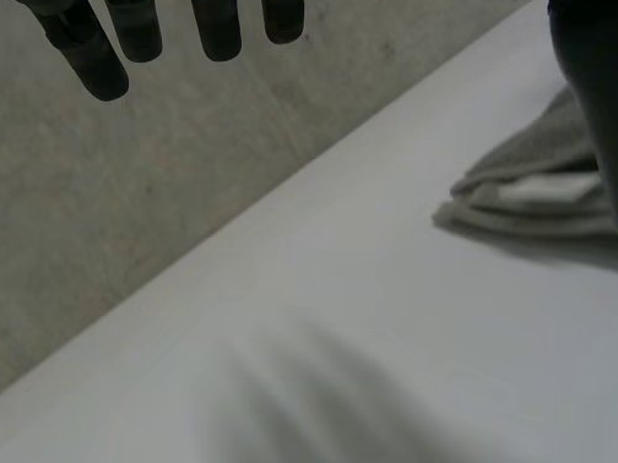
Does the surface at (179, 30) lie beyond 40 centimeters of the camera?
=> yes
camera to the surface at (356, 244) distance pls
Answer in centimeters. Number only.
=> 40.9
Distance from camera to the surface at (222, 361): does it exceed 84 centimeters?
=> no
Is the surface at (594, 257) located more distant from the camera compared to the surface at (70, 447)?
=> no
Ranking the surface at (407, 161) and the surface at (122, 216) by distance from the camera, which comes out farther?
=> surface at (122, 216)
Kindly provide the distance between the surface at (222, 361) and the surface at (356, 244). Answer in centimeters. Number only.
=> 14.4
